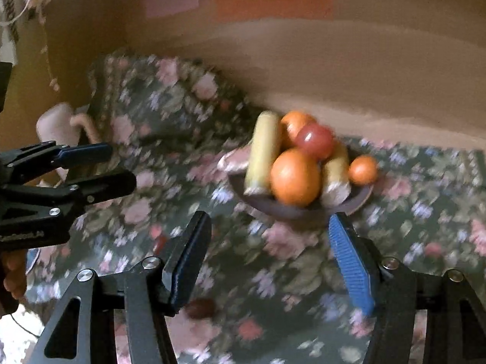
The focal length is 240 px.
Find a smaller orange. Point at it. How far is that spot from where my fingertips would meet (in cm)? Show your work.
Where the fingertips would meet: at (271, 224), depth ≈ 12.9 cm
Smaller orange: at (363, 168), depth ≈ 26.4 cm
Forward = object depth - fingertip depth = 26.4 - 12.9 = 13.5 cm
Right of the fingertips ≈ 11.0 cm
Down from the fingertips ≈ -2.5 cm
Distance = √(forward² + right² + down²) = √(13.5² + 11.0² + (-2.5)²) = 17.6 cm
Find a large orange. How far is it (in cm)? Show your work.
Position in the image: (295, 173)
Edges: (290, 204), (300, 151)
Apparent size = √((300 - 290)² + (204 - 151)²) = 54 px
Physical size ≈ 5.8 cm
Distance = focal length · physical size / apparent size = 240 · 5.8 / 54 = 25.8 cm
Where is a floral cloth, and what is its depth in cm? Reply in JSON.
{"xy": [287, 336], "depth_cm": 15.4}
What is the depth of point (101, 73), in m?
0.325
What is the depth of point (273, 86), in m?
0.405
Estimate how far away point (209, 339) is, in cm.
15.0
